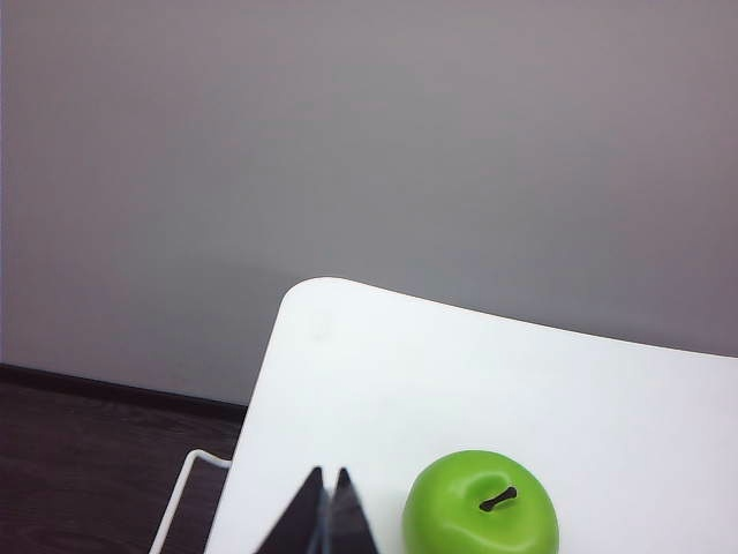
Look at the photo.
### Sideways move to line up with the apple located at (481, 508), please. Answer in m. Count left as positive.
-0.060

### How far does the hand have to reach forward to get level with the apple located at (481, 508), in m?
0.113

